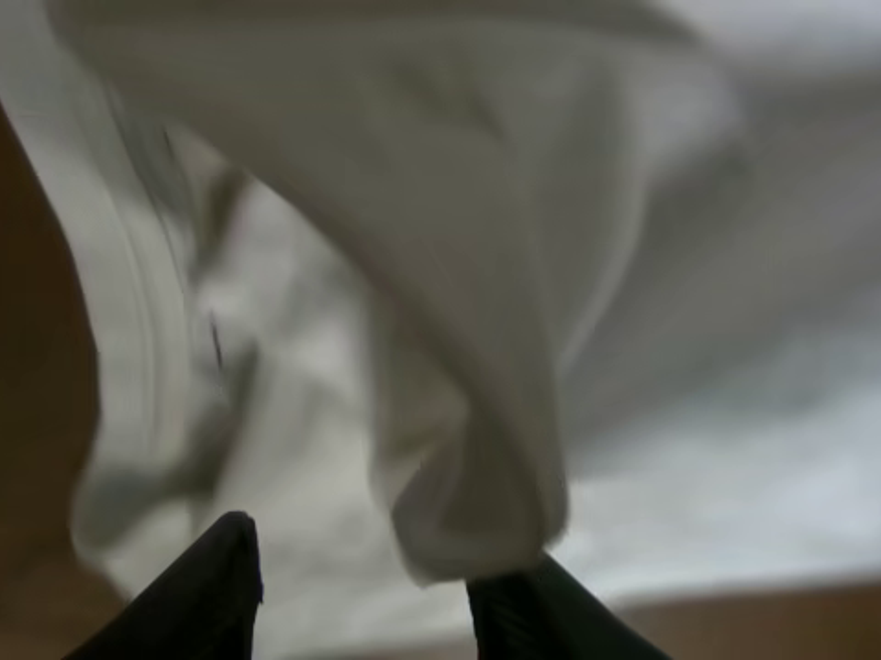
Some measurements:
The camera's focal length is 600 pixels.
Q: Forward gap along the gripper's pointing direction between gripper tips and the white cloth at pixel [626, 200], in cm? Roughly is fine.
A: Roughly 5 centimeters.
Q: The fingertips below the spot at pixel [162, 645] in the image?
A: No.
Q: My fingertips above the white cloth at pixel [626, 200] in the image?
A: No.
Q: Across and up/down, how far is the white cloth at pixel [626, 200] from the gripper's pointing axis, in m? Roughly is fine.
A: The gripper should go 0.06 meters right and 0.04 meters up.
